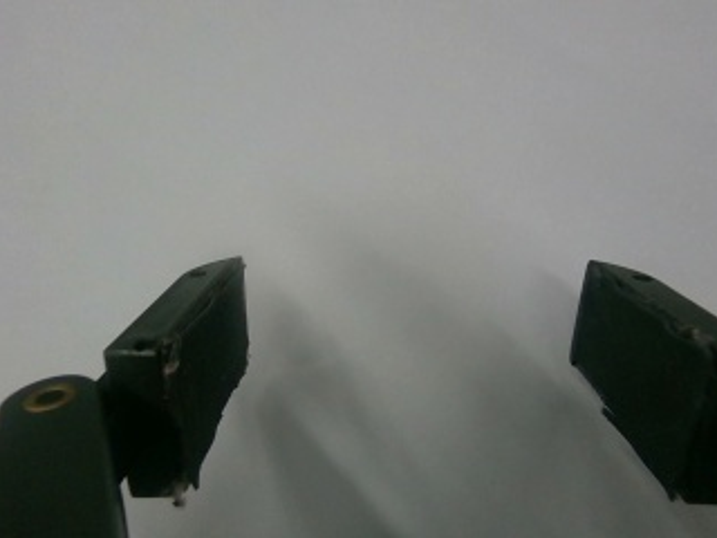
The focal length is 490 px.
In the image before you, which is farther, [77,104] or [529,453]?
[77,104]

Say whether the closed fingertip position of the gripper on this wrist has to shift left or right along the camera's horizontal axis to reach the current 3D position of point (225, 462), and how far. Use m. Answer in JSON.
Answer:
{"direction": "left", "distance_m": 0.041}

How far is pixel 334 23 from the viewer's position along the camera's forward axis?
20.7 cm

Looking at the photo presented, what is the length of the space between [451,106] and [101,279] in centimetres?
13.1

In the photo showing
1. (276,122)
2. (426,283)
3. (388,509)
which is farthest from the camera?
(276,122)

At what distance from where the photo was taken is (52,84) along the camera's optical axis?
0.612ft

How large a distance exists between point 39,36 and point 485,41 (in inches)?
7.27

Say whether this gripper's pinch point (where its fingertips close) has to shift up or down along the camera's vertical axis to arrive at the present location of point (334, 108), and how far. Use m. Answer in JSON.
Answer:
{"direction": "up", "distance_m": 0.065}

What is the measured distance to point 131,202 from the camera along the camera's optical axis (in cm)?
15.6

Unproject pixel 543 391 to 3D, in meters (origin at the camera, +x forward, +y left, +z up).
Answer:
(0.123, -0.047, -0.031)

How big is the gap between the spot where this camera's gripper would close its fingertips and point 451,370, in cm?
2.8

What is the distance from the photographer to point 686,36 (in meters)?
0.199

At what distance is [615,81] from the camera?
0.185 meters

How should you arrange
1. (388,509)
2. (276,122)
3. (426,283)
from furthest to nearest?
(276,122) > (426,283) > (388,509)

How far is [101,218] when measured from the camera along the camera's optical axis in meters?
0.153

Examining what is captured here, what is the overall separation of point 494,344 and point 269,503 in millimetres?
68

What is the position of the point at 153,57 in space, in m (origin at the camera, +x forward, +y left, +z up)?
(0.194, 0.082, 0.085)

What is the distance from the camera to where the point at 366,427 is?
0.391 ft

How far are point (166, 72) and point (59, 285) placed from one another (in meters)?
0.096

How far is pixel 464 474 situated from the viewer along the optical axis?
0.371ft

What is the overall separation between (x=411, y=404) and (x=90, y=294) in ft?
0.311

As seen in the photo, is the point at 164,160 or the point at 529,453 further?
the point at 164,160

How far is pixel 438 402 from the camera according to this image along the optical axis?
0.122 m

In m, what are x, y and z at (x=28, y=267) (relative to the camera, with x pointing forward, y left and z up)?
(0.144, 0.098, 0.000)

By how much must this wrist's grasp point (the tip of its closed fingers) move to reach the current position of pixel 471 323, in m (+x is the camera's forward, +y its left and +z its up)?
(0.021, -0.021, -0.009)

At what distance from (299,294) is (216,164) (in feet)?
0.193

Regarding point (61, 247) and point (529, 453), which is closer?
point (529, 453)
